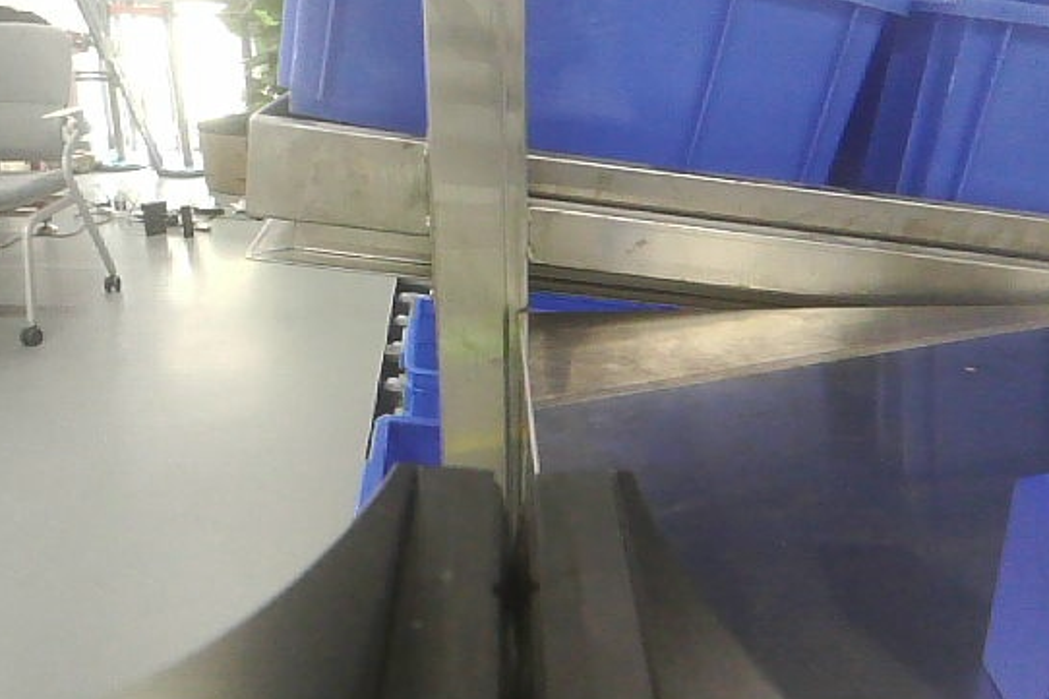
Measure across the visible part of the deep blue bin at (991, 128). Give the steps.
True span ~ 14.2 cm
Opposite edges: (982, 203), (1007, 3)
Span in pixels = sqrt((1007 - 982)**2 + (203 - 3)**2) = 202 px
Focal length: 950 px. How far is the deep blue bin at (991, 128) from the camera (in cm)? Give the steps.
Distance = focal length * true span / span in pixels = 950 * 14.2 / 202 = 66.8 cm
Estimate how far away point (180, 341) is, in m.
2.445
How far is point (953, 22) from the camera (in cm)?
67.9
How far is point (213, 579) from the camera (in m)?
1.520
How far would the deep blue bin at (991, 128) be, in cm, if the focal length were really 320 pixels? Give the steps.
Distance = focal length * true span / span in pixels = 320 * 14.2 / 202 = 22.5 cm
